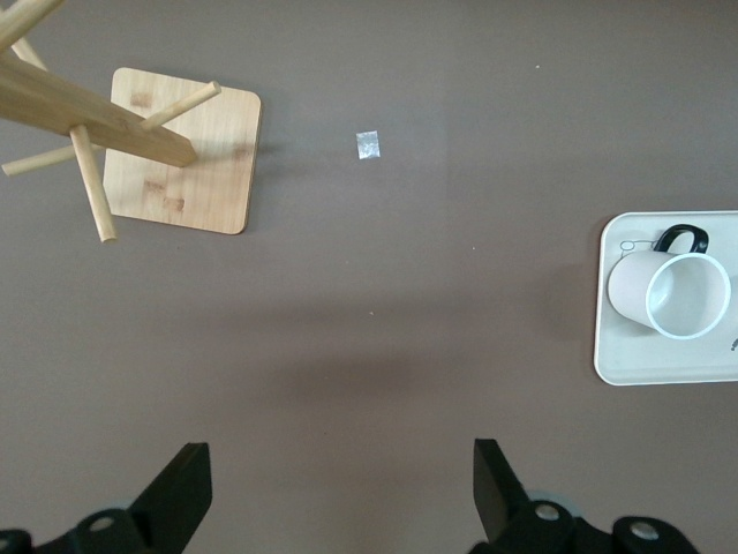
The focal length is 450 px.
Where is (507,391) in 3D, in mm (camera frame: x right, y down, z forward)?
(172, 140, 568)

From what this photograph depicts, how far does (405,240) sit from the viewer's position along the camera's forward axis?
533 millimetres

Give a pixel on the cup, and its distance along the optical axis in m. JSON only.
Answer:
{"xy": [671, 292], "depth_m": 0.560}

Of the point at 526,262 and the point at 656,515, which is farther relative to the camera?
the point at 656,515

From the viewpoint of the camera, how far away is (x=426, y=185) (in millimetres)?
525

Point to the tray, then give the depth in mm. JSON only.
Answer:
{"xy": [646, 369], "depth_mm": 573}

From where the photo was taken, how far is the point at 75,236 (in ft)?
1.683

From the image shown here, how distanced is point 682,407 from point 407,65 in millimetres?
560

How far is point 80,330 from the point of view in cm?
52.8

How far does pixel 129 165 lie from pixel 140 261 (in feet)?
0.358

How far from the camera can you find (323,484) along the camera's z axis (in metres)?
0.573

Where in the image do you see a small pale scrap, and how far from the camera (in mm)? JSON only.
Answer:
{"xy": [367, 146], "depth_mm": 515}

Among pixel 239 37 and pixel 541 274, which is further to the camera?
pixel 541 274

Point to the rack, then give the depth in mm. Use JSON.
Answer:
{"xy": [179, 151], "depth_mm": 454}

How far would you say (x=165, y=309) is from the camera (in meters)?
0.530

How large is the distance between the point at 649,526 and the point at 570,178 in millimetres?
505

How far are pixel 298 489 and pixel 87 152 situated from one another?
1.513 feet

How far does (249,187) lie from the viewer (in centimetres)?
51.1

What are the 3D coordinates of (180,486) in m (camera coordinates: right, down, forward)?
(-0.055, 0.059, 0.127)

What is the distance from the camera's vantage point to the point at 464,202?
53.0cm
